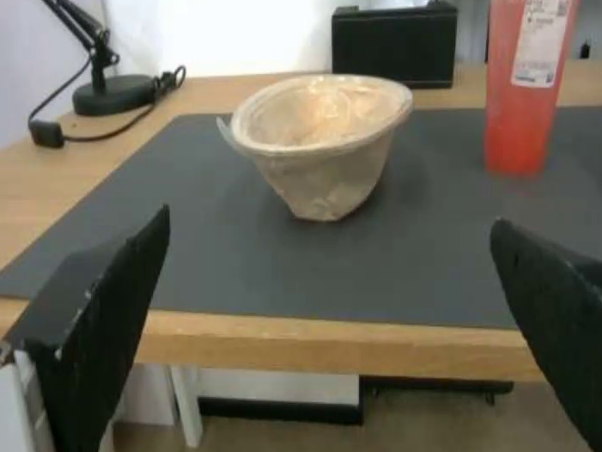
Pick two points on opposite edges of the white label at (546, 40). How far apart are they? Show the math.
Actual size ≈ 3.8 cm
Endpoints: (519, 35), (563, 44)
Size in pixels = sqrt((563 - 519)^2 + (44 - 35)^2) = 45 px
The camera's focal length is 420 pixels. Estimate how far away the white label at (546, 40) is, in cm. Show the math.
Depth = focal length * actual size / size in pixels = 420 * 3.8 / 45 = 35.5 cm
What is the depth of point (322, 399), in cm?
120.1
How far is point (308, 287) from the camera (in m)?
0.30
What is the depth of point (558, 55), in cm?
36.1
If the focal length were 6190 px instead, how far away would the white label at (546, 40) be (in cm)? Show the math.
Depth = focal length * actual size / size in pixels = 6190 * 3.8 / 45 = 522.7 cm
